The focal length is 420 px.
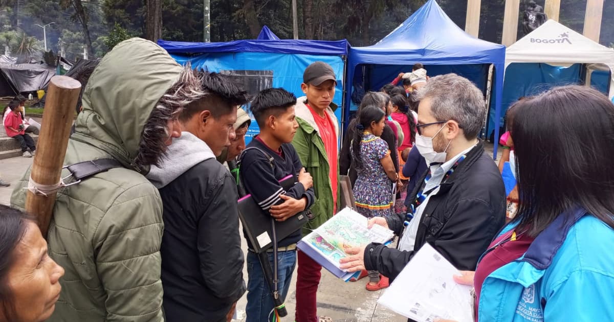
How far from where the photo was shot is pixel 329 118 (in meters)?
3.37

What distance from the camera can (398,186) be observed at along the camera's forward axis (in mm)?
4645

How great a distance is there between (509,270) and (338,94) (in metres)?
8.23

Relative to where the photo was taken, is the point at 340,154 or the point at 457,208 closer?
the point at 457,208

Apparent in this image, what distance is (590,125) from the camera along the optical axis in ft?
3.67

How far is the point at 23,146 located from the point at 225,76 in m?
10.9

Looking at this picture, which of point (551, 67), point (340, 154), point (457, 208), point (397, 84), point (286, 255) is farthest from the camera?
point (551, 67)

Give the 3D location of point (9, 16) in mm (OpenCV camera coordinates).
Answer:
(-34852, -17021, 49031)

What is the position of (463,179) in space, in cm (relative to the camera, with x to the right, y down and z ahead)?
(66, 8, 177)

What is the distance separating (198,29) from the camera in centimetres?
2736

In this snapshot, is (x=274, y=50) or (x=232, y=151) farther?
(x=274, y=50)

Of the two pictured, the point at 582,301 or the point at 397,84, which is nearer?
the point at 582,301

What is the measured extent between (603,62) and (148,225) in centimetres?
1249

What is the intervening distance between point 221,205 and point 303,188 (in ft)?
3.63

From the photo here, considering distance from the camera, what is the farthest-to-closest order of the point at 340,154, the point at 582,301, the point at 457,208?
the point at 340,154 → the point at 457,208 → the point at 582,301

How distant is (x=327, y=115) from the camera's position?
3359 millimetres

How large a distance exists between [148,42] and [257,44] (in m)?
8.43

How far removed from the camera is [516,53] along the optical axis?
35.9ft

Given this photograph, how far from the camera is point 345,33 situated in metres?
29.3

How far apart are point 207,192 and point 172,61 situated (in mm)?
479

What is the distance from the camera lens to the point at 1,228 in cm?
100

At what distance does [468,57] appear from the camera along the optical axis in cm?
920

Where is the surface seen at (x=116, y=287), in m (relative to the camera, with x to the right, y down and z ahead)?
(-0.57, 0.38, 1.25)
